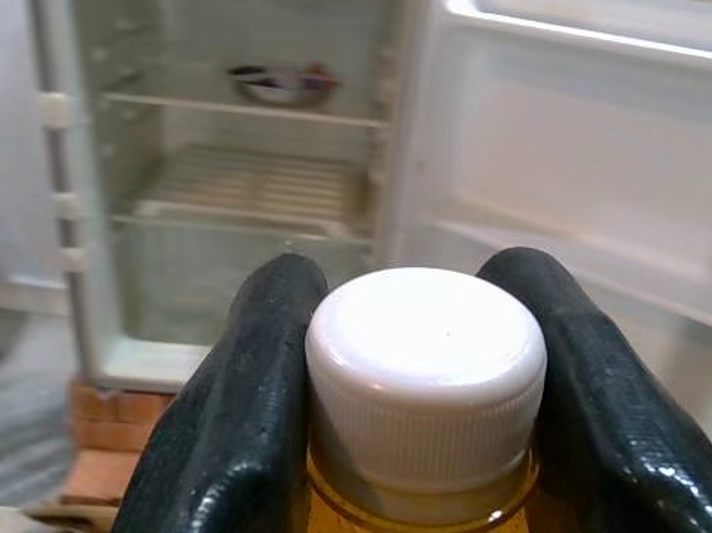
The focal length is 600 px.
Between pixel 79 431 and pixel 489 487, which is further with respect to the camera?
pixel 79 431

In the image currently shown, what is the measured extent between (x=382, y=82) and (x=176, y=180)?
0.347 m

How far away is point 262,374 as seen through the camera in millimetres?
66

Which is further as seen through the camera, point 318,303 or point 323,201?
point 323,201

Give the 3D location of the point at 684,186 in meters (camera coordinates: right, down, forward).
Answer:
(0.292, -0.072, 0.529)

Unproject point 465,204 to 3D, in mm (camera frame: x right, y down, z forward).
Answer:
(117, -67, 641)

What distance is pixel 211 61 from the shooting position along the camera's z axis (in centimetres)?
90.4

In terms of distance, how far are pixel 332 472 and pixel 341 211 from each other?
0.838 metres

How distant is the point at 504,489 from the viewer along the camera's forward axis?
0.069 meters

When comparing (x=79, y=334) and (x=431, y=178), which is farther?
(x=79, y=334)

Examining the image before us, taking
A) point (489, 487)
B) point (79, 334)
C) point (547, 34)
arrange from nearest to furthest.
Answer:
1. point (489, 487)
2. point (547, 34)
3. point (79, 334)

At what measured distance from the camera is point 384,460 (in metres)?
0.065

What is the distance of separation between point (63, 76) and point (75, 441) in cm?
58.2

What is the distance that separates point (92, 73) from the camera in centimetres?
75.0

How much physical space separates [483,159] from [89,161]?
0.499 m

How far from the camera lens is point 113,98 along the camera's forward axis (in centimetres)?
79.9

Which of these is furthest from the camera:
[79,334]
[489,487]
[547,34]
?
[79,334]

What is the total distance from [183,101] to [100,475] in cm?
58.4

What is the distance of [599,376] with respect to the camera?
65 millimetres

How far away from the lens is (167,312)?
946mm

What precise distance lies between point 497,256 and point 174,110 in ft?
3.335

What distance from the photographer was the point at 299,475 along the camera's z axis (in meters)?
0.064

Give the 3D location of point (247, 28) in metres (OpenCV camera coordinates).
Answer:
(-0.173, -0.380, 0.955)
